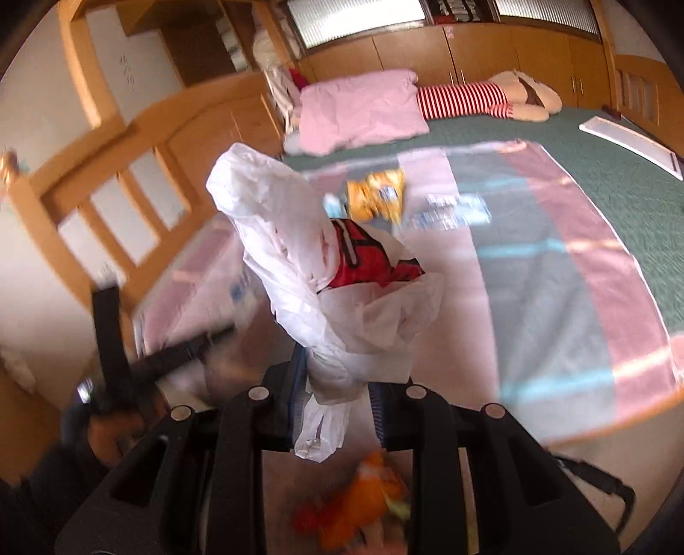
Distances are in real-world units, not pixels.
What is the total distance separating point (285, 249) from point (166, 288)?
0.61 m

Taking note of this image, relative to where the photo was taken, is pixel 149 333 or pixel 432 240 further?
pixel 149 333

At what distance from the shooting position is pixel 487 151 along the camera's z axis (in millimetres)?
554

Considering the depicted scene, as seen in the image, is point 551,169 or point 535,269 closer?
point 535,269

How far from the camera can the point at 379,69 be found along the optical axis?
3.525ft

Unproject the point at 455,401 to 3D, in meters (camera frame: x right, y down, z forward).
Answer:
(0.115, 0.123, 0.219)

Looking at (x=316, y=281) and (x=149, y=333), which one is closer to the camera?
(x=316, y=281)

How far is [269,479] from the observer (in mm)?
215

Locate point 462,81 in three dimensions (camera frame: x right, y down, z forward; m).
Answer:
(0.651, -1.027, 0.981)

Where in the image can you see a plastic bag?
[299,265]

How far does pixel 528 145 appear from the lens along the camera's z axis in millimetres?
499

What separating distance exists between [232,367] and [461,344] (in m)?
0.30

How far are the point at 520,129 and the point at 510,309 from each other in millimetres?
780

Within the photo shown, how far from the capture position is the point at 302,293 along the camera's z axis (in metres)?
0.10

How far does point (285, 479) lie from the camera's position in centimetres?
22.9

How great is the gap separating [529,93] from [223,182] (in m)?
1.23

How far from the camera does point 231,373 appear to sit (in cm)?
33.6

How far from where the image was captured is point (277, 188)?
0.295 feet
